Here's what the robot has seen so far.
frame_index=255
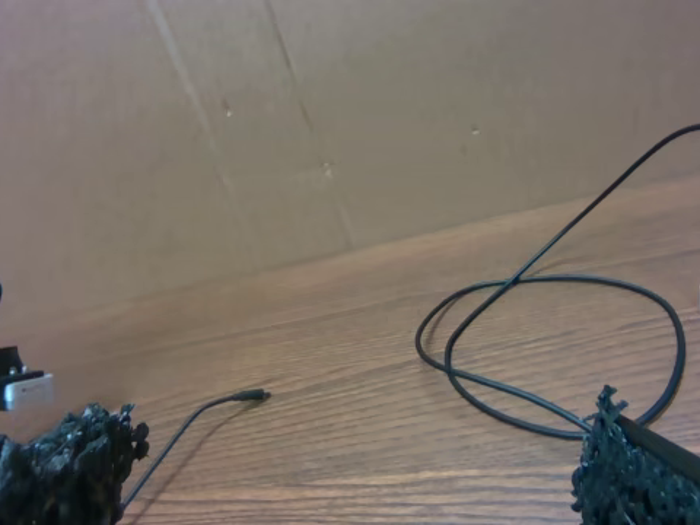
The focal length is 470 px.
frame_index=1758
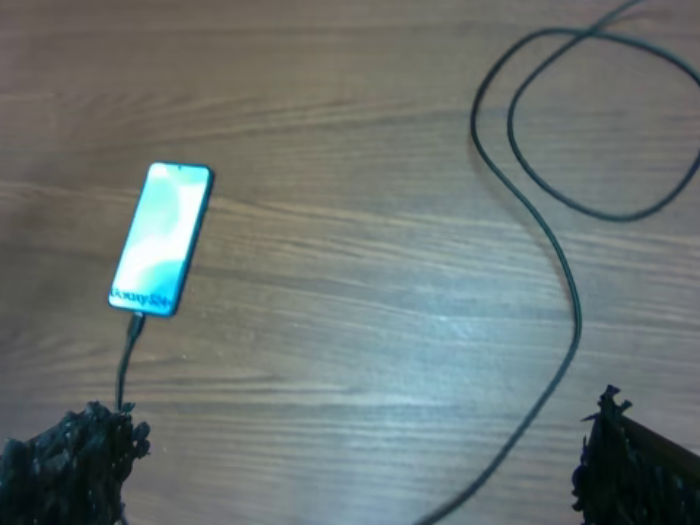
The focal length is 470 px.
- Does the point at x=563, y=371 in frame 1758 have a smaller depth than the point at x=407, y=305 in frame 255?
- Yes
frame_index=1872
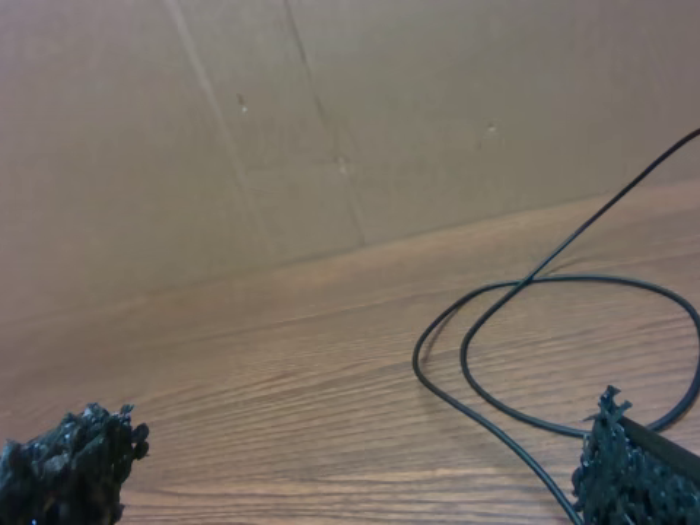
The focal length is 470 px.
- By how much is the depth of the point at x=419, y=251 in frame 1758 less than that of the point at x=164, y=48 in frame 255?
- 159 mm
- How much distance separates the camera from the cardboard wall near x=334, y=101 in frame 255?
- 579 mm
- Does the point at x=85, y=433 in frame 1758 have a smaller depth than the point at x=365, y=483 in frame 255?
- Yes
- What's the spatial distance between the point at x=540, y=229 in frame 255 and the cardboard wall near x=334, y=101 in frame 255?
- 288 mm
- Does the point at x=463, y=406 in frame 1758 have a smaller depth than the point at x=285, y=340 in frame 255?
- Yes
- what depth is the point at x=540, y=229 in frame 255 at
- 532 mm
